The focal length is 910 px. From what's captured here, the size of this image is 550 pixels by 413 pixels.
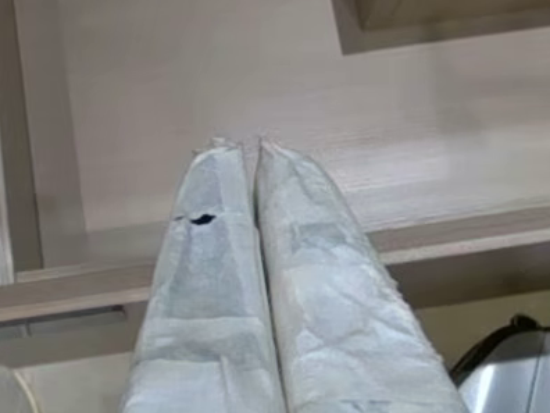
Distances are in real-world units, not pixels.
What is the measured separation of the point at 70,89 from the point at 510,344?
352 millimetres

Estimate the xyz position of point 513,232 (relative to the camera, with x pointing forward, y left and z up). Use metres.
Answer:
(0.410, -0.102, -0.012)

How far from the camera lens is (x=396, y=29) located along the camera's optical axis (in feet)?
2.175

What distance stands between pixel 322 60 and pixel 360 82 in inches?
1.22

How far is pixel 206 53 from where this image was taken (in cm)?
64.6

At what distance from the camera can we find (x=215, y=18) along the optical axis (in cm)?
65.3

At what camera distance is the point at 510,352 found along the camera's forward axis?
24.81 inches

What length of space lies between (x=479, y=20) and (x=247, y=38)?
0.167 m

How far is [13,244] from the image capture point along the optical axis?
49.2 cm

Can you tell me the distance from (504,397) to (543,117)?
197 mm

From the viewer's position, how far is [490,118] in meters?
0.657

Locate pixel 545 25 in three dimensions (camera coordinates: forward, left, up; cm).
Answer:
(67.7, -19.1, 12.9)

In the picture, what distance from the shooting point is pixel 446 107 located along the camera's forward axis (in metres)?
0.656

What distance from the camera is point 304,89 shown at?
648mm
